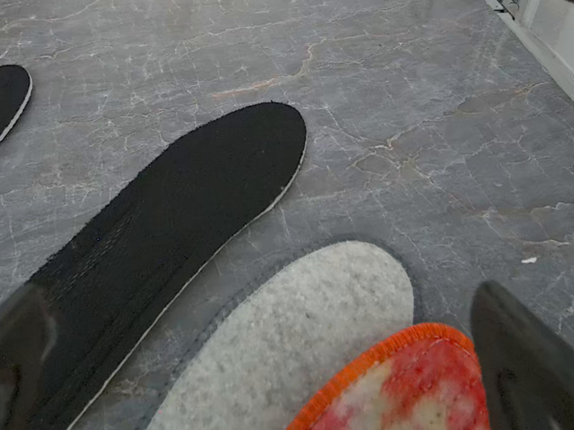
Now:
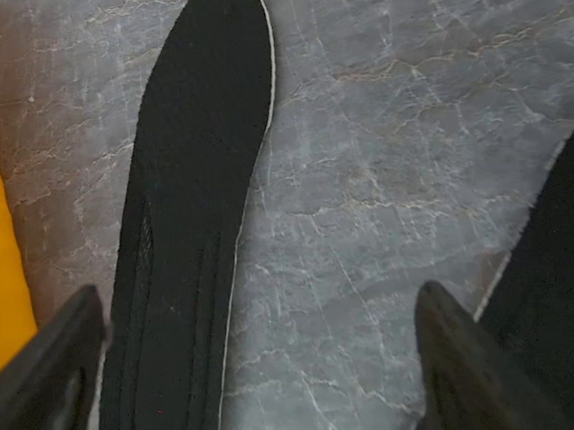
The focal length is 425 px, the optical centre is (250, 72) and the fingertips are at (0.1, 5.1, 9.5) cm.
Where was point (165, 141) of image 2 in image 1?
out of view
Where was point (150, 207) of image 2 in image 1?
out of view
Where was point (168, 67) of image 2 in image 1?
out of view
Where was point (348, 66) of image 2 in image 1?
[71, 117]
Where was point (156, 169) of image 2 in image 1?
out of view
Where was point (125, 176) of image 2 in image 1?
out of view
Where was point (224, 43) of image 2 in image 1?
out of view
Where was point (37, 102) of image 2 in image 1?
out of view
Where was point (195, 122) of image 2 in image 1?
out of view
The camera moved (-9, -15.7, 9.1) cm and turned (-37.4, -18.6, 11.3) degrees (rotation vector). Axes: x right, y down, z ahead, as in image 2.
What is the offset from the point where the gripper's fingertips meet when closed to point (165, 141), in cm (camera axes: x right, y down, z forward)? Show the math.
Match in image 1: out of view, so can't triangulate
Estimated depth ~ 23.0 cm
Right of the camera ~ -4.6 cm
Down from the camera ~ 3.5 cm
Offset = (right, down, depth) - fingertips = (-4.6, 3.5, 23.0) - (0.1, 5.1, 9.5) = (-4.7, -1.6, 13.5) cm
Would closing now pinch that exact spot? no
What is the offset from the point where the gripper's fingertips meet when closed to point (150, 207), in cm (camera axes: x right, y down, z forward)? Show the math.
Match in image 1: out of view, so can't triangulate
Estimated depth ~ 22.4 cm
Right of the camera ~ -5.3 cm
Down from the camera ~ 6.7 cm
Offset = (right, down, depth) - fingertips = (-5.3, 6.7, 22.4) - (0.1, 5.1, 9.5) = (-5.4, 1.6, 12.9) cm
Would closing now pinch that exact spot? no
